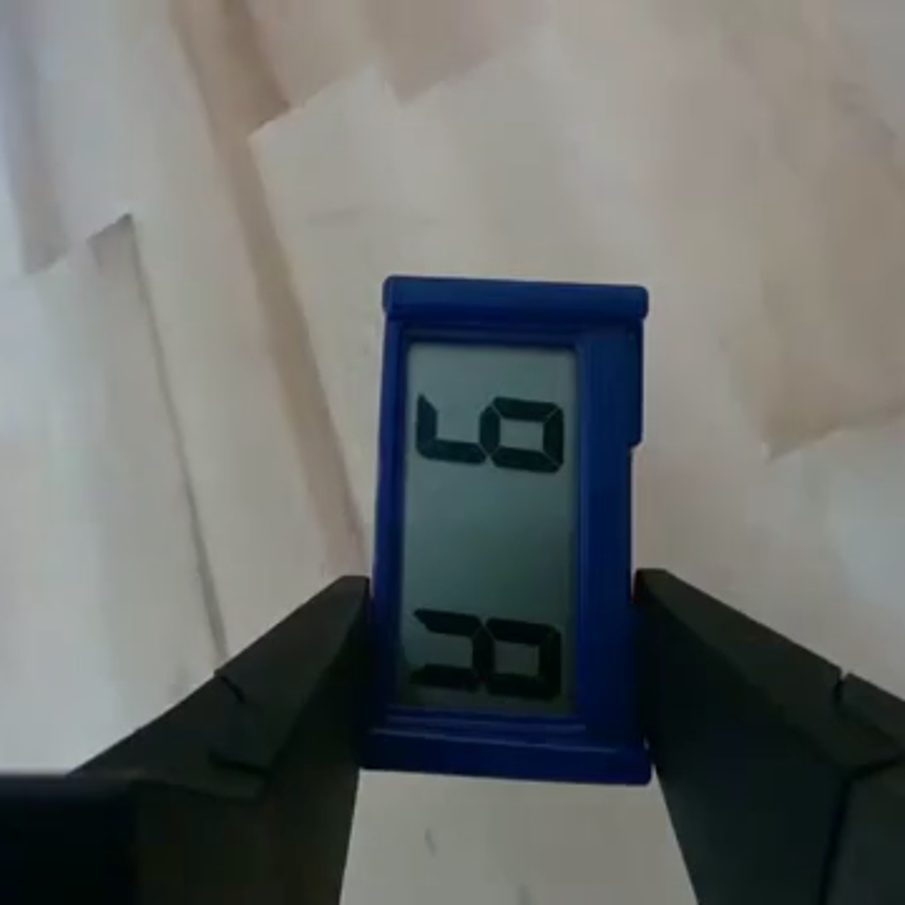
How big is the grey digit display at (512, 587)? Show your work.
Real size ~ 5.9 cm
Edge pixels: (504, 777), (525, 282)
Size in pixels = sqrt((525 - 504)**2 + (777 - 282)**2) = 495 px
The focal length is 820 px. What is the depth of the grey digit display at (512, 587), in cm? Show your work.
Depth = focal length * real size / size in pixels = 820 * 5.9 / 495 = 9.8 cm
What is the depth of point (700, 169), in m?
0.175
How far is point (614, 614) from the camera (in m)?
0.095
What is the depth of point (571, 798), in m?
0.159
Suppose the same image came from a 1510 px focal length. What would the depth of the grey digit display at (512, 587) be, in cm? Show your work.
Depth = focal length * real size / size in pixels = 1510 * 5.9 / 495 = 18.0 cm
